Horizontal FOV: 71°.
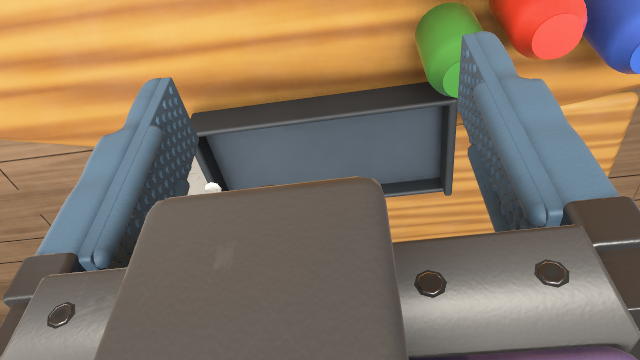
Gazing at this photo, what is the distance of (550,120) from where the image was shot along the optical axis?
4.13 inches

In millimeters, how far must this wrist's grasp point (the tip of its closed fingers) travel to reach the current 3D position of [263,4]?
181

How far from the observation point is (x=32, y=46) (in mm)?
330

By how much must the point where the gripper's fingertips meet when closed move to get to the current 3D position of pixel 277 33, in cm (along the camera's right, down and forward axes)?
(-3.0, -7.5, 16.7)

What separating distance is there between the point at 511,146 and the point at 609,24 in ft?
0.778

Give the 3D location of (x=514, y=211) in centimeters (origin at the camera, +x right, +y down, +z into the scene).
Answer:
(4.7, 0.8, 10.8)

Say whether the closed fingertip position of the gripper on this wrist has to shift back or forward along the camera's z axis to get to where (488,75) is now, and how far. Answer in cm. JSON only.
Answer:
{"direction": "back", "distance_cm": 3.3}

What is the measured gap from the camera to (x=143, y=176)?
0.119 metres

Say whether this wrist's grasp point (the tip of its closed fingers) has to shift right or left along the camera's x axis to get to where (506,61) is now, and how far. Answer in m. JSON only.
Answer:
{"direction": "right", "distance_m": 0.053}

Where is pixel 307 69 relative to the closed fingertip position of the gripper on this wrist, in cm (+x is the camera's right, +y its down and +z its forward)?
(-0.9, -5.4, 18.7)

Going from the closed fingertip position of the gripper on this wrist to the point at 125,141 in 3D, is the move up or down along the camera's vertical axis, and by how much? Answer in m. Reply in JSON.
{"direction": "down", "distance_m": 0.020}

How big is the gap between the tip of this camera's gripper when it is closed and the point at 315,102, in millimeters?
199

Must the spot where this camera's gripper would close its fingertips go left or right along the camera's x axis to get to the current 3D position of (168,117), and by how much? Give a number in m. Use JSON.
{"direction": "left", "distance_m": 0.048}

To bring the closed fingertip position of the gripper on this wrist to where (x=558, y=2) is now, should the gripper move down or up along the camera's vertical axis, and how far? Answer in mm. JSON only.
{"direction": "up", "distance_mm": 69}

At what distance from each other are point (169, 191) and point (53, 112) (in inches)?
11.63

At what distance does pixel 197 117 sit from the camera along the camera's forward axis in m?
0.364

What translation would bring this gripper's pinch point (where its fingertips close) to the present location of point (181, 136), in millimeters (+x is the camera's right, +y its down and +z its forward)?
(-46, 16, -4)

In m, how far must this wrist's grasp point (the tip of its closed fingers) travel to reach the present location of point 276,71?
0.199

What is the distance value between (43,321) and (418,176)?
1.183ft

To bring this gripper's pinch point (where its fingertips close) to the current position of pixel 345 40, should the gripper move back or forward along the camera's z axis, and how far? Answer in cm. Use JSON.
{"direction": "forward", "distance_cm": 17.1}
